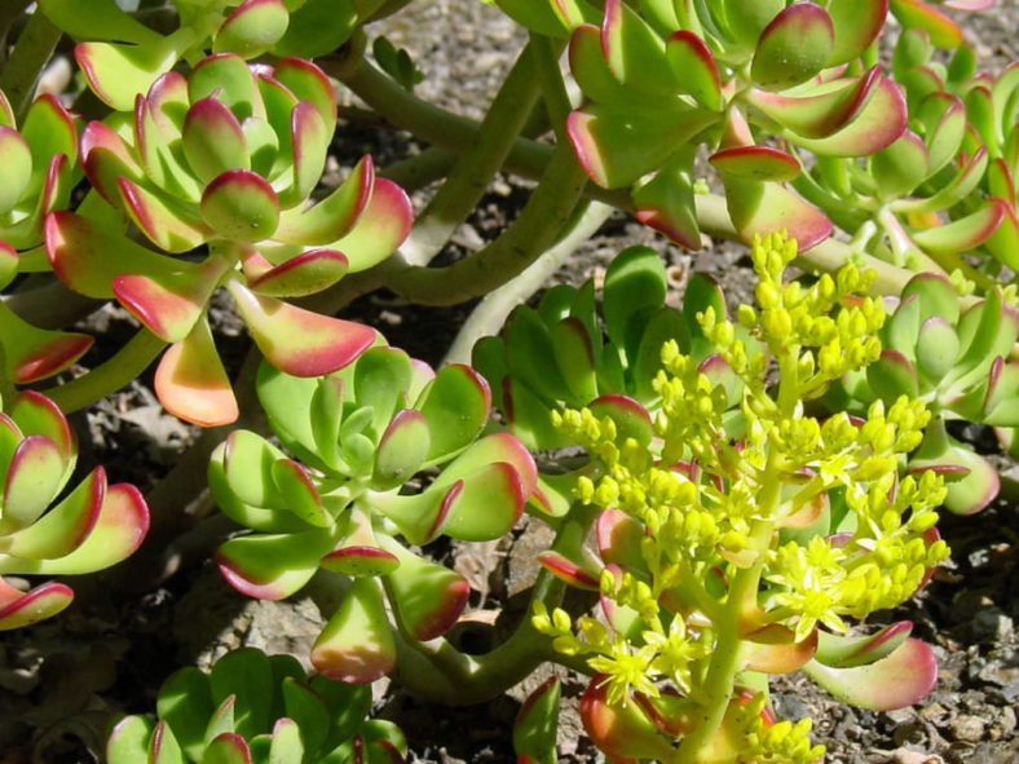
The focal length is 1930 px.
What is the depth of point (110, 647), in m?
0.690
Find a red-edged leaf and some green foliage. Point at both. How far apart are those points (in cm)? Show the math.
Red-edged leaf: pixel (300, 334), depth ≈ 51.3 cm
Green foliage: pixel (369, 497), depth ≈ 55.2 cm
Gap across the image ≈ 4.8 cm
Depth gap = 55.2 - 51.3 = 3.9 cm
Distance = √(gap across the image² + depth gap²) = √(4.8² + 3.9²) = 6.2 cm
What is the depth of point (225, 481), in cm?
52.7
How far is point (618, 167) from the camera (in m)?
0.532
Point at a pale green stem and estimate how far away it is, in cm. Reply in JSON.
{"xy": [477, 163], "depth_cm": 66.0}
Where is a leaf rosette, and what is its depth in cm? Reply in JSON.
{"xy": [233, 213], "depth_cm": 49.0}
